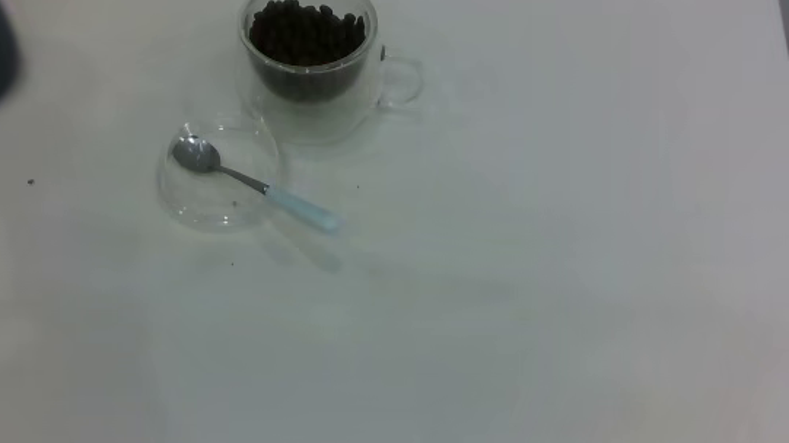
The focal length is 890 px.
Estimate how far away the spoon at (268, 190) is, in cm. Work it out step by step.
Real size ≈ 12.6 cm
Edges: (173, 143), (339, 226)
Apparent size = √((339 − 173)² + (226 − 143)²) = 186 px
Distance from the camera = focal length × real size ÷ apparent size = 890 × 12.6 ÷ 186 = 60.3 cm
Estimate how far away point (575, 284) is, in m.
0.544
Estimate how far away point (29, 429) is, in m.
0.490
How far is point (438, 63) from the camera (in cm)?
64.2
